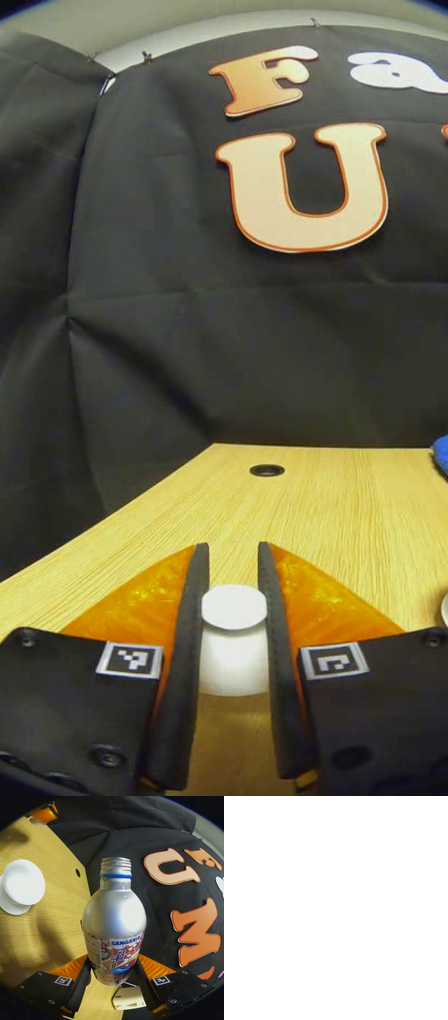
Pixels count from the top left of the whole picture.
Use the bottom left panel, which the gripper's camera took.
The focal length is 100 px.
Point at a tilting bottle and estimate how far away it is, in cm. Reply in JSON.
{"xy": [114, 920], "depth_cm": 7.5}
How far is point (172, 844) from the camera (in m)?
0.475
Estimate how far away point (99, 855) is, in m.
0.565
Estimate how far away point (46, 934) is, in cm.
21.1
